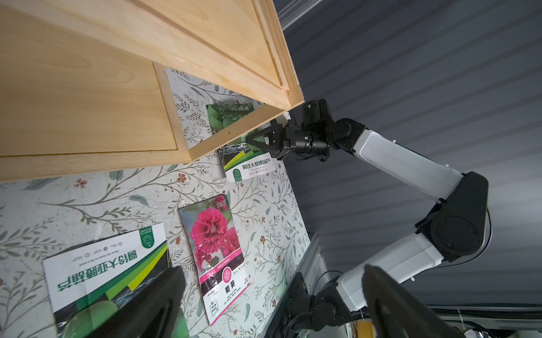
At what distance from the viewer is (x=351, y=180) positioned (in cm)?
63.5

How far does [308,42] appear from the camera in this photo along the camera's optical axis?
637 millimetres

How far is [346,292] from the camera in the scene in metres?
0.388

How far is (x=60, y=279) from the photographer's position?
0.583 ft

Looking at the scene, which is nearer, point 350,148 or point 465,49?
point 350,148

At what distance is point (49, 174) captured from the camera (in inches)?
6.98

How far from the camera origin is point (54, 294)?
17.3cm

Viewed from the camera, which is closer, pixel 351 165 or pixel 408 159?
pixel 408 159

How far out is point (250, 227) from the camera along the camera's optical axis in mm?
425

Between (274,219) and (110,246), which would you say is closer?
(110,246)

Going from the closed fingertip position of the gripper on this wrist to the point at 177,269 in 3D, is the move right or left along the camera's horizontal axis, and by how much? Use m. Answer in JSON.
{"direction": "left", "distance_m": 0.049}

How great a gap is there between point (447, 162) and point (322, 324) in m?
0.508

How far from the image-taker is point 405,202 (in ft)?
1.880

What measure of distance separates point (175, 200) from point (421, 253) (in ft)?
1.429

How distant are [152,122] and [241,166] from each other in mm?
200

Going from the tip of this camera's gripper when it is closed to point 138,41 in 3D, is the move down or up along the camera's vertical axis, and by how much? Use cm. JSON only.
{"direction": "up", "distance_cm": 10.1}

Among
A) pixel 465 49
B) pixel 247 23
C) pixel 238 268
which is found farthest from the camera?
pixel 465 49

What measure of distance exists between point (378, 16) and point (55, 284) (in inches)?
31.65

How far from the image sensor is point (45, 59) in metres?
0.197

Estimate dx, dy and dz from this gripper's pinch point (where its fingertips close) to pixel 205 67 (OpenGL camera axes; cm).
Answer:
(-3.8, 10.6, -1.7)

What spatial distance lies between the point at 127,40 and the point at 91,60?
233mm

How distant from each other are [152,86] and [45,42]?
10.8 cm

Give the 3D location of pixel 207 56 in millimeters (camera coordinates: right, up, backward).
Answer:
(-38, 64, -115)

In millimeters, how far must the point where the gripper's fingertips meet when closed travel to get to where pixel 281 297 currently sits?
426

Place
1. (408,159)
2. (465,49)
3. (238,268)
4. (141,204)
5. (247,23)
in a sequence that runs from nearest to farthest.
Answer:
(247,23), (141,204), (238,268), (408,159), (465,49)

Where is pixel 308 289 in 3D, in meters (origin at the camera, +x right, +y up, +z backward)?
(0.112, -0.330, -0.554)

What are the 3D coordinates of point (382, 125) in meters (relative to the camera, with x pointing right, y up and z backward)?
(0.338, 0.123, -0.572)
